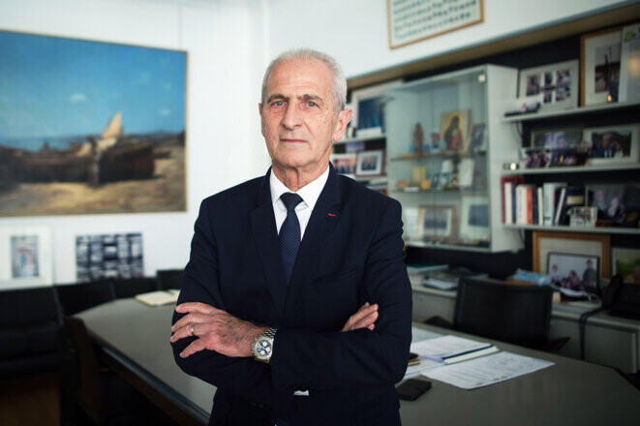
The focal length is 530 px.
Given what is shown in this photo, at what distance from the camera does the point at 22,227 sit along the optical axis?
5.04 m

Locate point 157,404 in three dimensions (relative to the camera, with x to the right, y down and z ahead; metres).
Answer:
(-0.63, 0.74, 2.05)

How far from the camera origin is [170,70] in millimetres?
5711

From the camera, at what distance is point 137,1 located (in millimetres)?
5551

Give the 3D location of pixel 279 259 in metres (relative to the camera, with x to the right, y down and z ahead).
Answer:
(-0.10, 0.12, 1.31)

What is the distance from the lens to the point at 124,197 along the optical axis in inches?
216

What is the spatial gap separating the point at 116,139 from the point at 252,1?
2.08 m

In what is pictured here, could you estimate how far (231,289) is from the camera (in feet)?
4.46

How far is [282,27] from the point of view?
17.8 feet

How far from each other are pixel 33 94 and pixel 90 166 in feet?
2.72

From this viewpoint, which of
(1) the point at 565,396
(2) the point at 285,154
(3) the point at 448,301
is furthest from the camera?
(3) the point at 448,301

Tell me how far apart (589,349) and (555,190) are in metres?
1.06

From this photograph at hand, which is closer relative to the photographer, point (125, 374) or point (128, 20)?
point (125, 374)

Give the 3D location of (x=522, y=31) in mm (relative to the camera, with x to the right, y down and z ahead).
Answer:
(1293, -1160, 3375)

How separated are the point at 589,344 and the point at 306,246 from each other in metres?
2.40

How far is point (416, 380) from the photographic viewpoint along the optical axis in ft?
5.95

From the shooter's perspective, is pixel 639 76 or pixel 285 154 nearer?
pixel 285 154

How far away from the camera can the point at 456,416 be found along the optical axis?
1557 millimetres

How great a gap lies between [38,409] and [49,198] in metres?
2.01

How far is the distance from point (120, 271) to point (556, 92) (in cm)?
441

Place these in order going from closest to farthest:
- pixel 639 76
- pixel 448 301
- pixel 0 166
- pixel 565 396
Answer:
pixel 565 396 < pixel 639 76 < pixel 448 301 < pixel 0 166

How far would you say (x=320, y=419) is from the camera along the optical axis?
49.6 inches

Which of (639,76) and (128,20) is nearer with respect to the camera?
(639,76)
